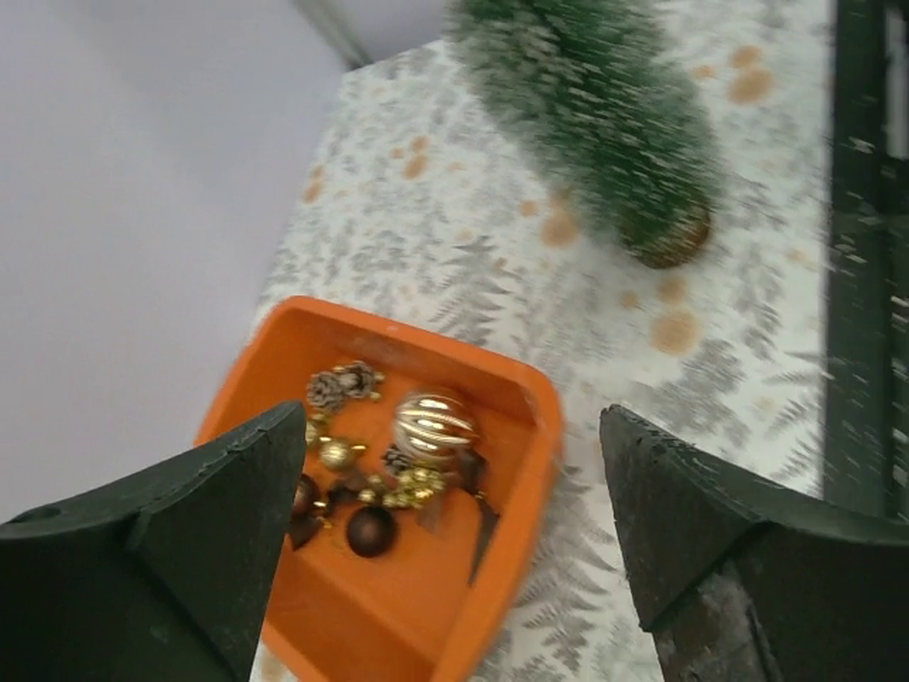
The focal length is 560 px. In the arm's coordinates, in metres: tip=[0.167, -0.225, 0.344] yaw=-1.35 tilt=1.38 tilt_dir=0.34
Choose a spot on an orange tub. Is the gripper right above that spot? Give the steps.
Orange tub: pixel (399, 617)
Going straight down, the gripper lands at: (687, 554)
Error right in the picture ≈ -0.254 m
Error up in the picture ≈ -0.039 m
Picture right, in the arm's axes = (cos(yaw), sin(yaw)) = (cos(-1.35), sin(-1.35)) = (0.219, -0.976)
Picture up, in the arm's axes = (-sin(yaw), cos(yaw)) = (0.976, 0.219)
Move = error right × picture right + error up × picture up = -0.254 × (0.219, -0.976) + (-0.039) × (0.976, 0.219) = (-0.094, 0.239) m
Target = tip + move = (0.167, -0.225) + (-0.094, 0.239) = (0.073, 0.014) m
Distance to move = √((-0.094)² + 0.239²) = 0.257 m
Lined up (within 0.02 m)? 0.257 ≥ 0.02, so no
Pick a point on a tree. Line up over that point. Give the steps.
Tree: pixel (575, 78)
Going straight down, the gripper lands at: (687, 554)
Error right in the picture ≈ 0.032 m (measured in the arm's xy plane; from this camera angle, the point appears left of the landing spot)
Error up in the picture ≈ 0.187 m
Picture right, in the arm's axes = (cos(yaw), sin(yaw)) = (cos(-1.35), sin(-1.35)) = (0.219, -0.976)
Picture up, in the arm's axes = (-sin(yaw), cos(yaw)) = (0.976, 0.219)
Move = error right × picture right + error up × picture up = 0.032 × (0.219, -0.976) + 0.187 × (0.976, 0.219) = (0.190, 0.010) m
Target = tip + move = (0.167, -0.225) + (0.190, 0.010) = (0.357, -0.215) m
Distance to move = √(0.190² + 0.010²) = 0.190 m
Lined up before moving (within 0.02 m)? 0.190 ≥ 0.02, so no
